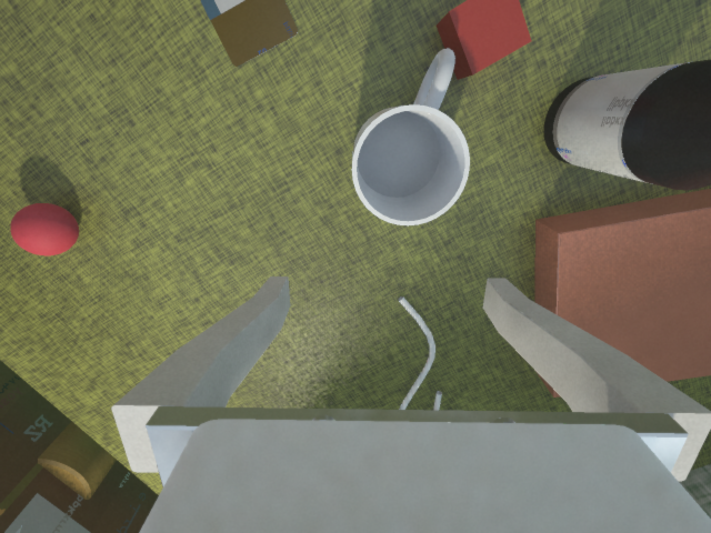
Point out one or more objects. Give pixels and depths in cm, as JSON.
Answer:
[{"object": "bottle", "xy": [638, 124], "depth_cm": 19.2}, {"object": "box", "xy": [634, 279], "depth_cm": 29.5}, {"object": "mug", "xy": [412, 154], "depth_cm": 29.3}, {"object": "ball", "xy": [44, 229], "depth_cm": 28.2}, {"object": "cube", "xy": [482, 33], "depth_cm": 23.0}]

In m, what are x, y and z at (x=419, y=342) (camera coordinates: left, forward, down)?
(-0.064, 0.367, 0.076)

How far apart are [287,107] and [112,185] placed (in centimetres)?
16.2

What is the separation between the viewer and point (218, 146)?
29.4 centimetres

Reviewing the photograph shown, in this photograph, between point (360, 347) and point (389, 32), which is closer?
point (389, 32)

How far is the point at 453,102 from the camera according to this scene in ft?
0.93

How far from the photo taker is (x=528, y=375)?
0.38m

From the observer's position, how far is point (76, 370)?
1.248 feet

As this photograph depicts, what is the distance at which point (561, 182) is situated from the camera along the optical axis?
1.003 ft

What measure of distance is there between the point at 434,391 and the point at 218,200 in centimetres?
28.8

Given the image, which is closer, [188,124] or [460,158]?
[460,158]

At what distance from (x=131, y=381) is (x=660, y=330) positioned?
50.6 cm

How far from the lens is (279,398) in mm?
395

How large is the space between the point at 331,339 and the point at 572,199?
0.25m

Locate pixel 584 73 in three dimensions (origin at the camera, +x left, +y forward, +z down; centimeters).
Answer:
(-17.2, 27.4, -14.4)

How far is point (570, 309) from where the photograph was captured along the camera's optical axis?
30.6 cm

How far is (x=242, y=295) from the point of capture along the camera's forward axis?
0.35 m
